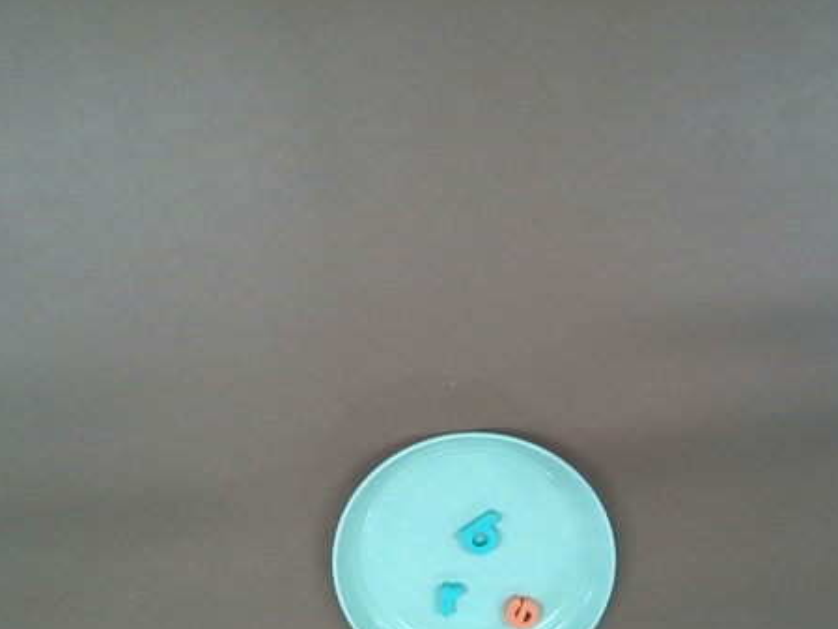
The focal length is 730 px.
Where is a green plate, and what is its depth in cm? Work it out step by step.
Position in the image: (398, 547)
Edge pixels: (333, 560), (616, 560)
Apparent span = 616 - 333 = 283 px
Physical span ≈ 19.9 cm
Depth = focal length · physical span / apparent span = 730 · 19.9 / 283 = 51.3 cm
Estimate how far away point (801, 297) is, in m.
0.48
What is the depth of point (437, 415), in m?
0.50
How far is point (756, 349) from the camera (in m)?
0.49
